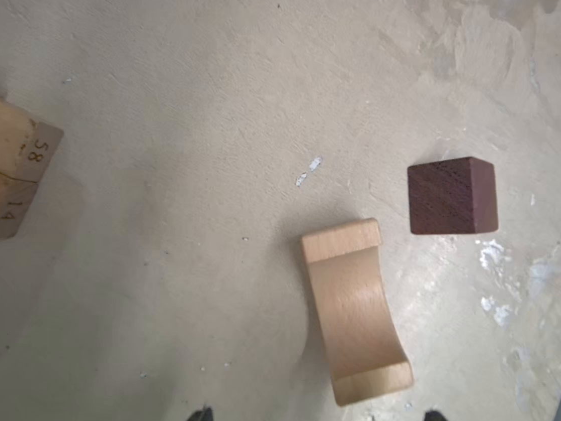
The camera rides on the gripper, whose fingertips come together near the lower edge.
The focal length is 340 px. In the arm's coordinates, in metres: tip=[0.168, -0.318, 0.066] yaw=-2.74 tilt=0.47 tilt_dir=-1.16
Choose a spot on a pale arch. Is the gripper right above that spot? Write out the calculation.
Pale arch: pixel (353, 312)
Spot straight below the gripper: (315, 326)
Gap right in the picture: about 0.017 m
Gap up in the picture: about 0.008 m
Picture right, in the arm's axes = (cos(yaw), sin(yaw)) = (cos(-2.74), sin(-2.74)) = (-0.920, -0.391)
Picture up, in the arm's axes = (-sin(yaw), cos(yaw)) = (0.391, -0.920)
Move = gap right * picture right + gap up * picture up = 0.017 * (-0.920, -0.391) + 0.008 * (0.391, -0.920) = (-0.013, -0.014) m
Target = tip + move = (0.168, -0.318) + (-0.013, -0.014) = (0.155, -0.332) m
Distance to move = sqrt((-0.013)^2 + (-0.014)^2) = 0.019 m
Lined up (within 0.02 m)? 0.019 < 0.02, so yes
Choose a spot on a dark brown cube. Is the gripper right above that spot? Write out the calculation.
Dark brown cube: pixel (453, 197)
Spot straight below the gripper: (315, 326)
Gap right in the picture: about 0.059 m
Gap up in the picture: about 0.053 m
Picture right, in the arm's axes = (cos(yaw), sin(yaw)) = (cos(-2.74), sin(-2.74)) = (-0.920, -0.391)
Picture up, in the arm's axes = (-sin(yaw), cos(yaw)) = (0.391, -0.920)
Move = gap right * picture right + gap up * picture up = 0.059 * (-0.920, -0.391) + 0.053 * (0.391, -0.920) = (-0.034, -0.072) m
Target = tip + move = (0.168, -0.318) + (-0.034, -0.072) = (0.134, -0.390) m
Distance to move = sqrt((-0.034)^2 + (-0.072)^2) = 0.080 m
Lined up (within 0.02 m)? 0.080 >= 0.02, so no
